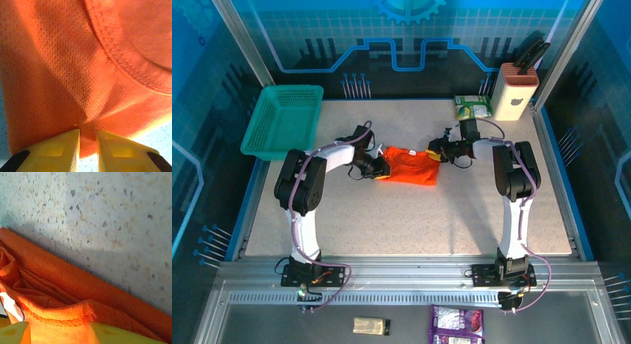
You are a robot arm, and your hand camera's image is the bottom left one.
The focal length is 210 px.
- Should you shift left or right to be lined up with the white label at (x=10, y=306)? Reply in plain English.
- Relative to my fingers, the white label at (x=10, y=306) is on my left.
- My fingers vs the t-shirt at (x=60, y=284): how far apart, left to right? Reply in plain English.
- Compared with the fingertips, the t-shirt at (x=60, y=284) sits off to the side by 0.1 cm to the right.
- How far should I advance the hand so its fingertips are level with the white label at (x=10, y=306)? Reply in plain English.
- Along the gripper's pointing direction, the white label at (x=10, y=306) lies ahead of the fingertips by 5.1 cm.
